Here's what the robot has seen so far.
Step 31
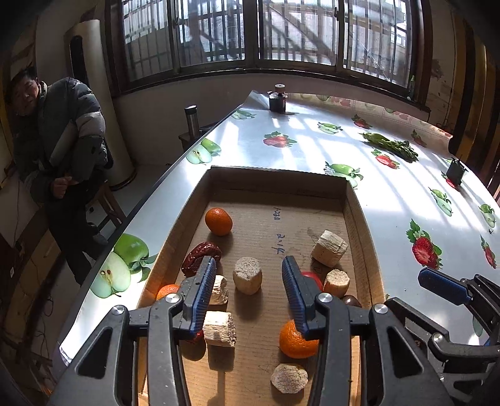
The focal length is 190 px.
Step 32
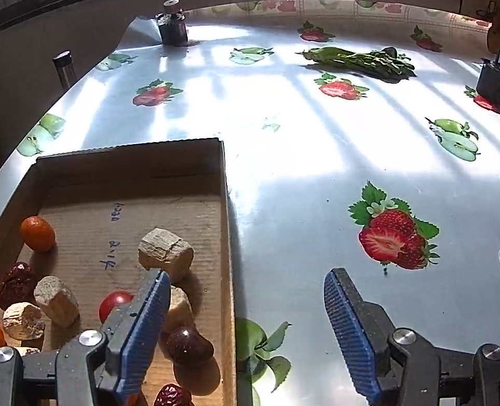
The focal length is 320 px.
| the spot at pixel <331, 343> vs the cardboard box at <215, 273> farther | the cardboard box at <215, 273> |
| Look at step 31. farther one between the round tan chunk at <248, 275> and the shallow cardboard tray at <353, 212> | the shallow cardboard tray |
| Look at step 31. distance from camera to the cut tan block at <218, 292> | 5.9 inches |
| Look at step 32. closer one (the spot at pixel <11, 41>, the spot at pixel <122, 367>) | the spot at pixel <122, 367> |
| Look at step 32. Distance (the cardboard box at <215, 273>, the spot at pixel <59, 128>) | 12.4 inches |
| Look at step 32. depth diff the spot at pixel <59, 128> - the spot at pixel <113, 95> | -3.0 inches |
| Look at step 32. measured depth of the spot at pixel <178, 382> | 6.5 inches |
